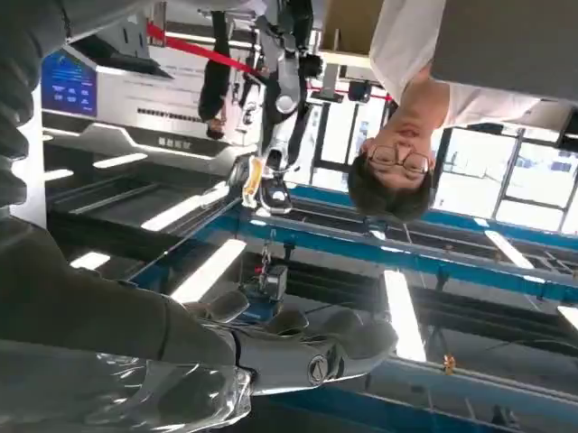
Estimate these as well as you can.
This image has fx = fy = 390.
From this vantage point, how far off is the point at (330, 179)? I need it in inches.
327.7
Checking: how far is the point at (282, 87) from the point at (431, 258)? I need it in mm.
3370
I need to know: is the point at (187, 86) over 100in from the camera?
yes
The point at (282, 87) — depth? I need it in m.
1.896
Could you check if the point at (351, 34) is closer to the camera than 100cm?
no
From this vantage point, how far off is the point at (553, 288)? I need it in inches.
172.9
